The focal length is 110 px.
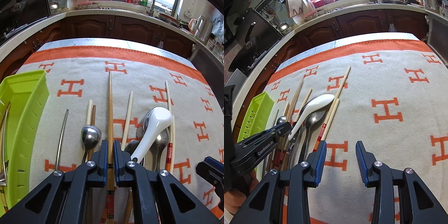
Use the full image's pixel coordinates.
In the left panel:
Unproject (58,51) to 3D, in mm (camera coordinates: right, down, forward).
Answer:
(-158, -186, 254)

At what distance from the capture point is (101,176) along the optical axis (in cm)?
6.8

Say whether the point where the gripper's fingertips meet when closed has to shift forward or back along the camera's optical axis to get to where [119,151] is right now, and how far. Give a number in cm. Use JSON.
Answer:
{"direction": "back", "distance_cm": 3.3}

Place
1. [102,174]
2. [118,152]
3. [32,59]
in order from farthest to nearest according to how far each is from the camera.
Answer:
1. [32,59]
2. [118,152]
3. [102,174]

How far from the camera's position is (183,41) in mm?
614

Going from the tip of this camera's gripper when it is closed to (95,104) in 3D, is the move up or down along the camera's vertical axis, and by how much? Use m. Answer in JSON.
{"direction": "up", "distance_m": 0.052}

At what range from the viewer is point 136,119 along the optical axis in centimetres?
16.0

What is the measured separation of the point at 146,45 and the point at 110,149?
411 mm

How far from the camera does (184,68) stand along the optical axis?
296 millimetres

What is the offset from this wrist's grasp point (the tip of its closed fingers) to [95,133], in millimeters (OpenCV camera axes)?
(-17, -14, 3)

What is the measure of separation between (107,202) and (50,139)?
0.365 ft

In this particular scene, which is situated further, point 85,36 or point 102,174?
point 85,36

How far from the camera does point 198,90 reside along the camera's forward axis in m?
0.238

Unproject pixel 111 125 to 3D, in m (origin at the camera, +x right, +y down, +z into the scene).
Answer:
(-0.001, 0.018, 0.136)

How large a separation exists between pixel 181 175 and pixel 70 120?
0.193 metres

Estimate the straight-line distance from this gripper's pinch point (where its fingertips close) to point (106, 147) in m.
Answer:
0.023

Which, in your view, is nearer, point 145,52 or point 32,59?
point 32,59

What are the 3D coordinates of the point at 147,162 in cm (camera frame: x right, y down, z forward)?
(4.8, 6.8, 12.6)

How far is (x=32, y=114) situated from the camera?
0.376 ft

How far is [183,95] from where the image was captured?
0.210 meters

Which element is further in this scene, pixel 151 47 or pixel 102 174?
pixel 151 47

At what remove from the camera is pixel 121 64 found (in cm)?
23.4

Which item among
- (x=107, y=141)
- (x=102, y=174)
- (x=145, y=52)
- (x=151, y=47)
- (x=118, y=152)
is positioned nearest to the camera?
(x=102, y=174)

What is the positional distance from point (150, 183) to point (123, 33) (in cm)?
87.5

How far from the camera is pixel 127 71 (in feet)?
0.727

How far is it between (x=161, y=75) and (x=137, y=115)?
148 millimetres

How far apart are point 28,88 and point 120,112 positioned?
18.2 centimetres
